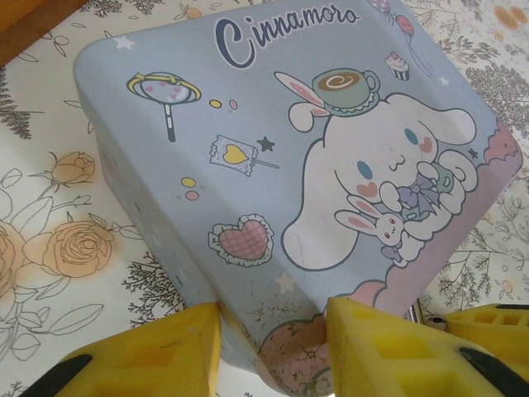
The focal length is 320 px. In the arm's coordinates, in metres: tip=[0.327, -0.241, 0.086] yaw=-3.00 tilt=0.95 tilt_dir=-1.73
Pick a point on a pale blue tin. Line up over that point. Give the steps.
Pale blue tin: pixel (273, 149)
Going straight down, the gripper lands at: (273, 316)
Error right in the picture ~ -0.001 m
Error up in the picture ~ 0.054 m
Picture right, in the arm's axes = (cos(yaw), sin(yaw)) = (cos(-3.00), sin(-3.00)) = (-0.990, -0.141)
Picture up, in the arm's axes = (-sin(yaw), cos(yaw)) = (0.141, -0.990)
Move = error right * picture right + error up * picture up = -0.001 * (-0.990, -0.141) + 0.054 * (0.141, -0.990) = (0.009, -0.053) m
Target = tip + move = (0.327, -0.241) + (0.009, -0.053) = (0.336, -0.294) m
Distance to move = sqrt(0.009**2 + (-0.053)**2) = 0.054 m
Lined up before the move (within 0.02 m)? 0.054 >= 0.02, so no
